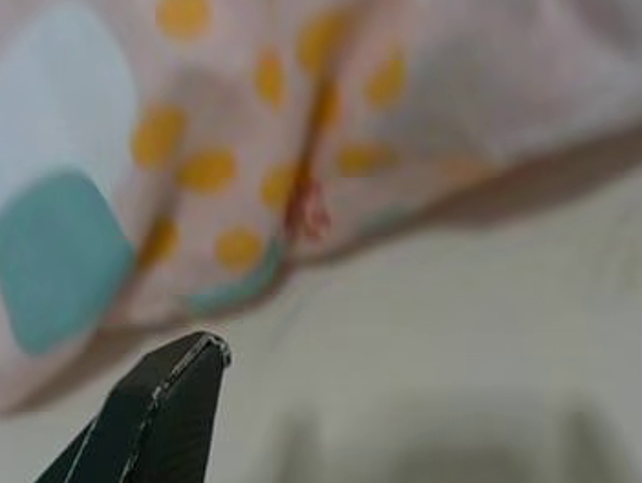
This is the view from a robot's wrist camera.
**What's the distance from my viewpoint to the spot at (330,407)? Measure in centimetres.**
21.4cm

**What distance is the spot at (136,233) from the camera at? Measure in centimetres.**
20.1cm

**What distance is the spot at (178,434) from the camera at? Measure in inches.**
3.6in

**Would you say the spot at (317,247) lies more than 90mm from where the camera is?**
yes

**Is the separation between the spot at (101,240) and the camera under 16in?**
yes

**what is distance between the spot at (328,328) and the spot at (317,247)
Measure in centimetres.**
2.5cm

